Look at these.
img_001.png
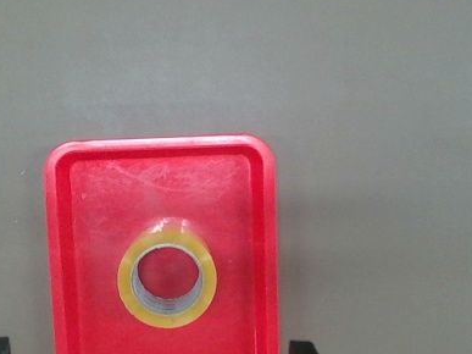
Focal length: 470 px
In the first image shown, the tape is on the left.
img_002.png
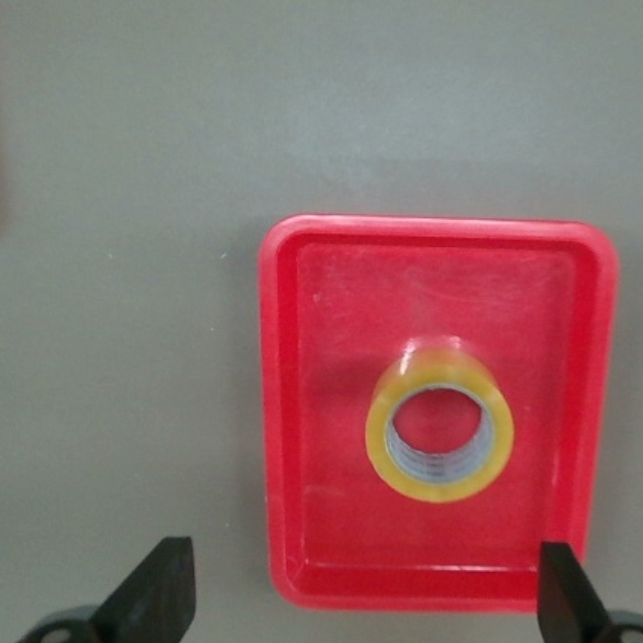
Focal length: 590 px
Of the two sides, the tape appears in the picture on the right.
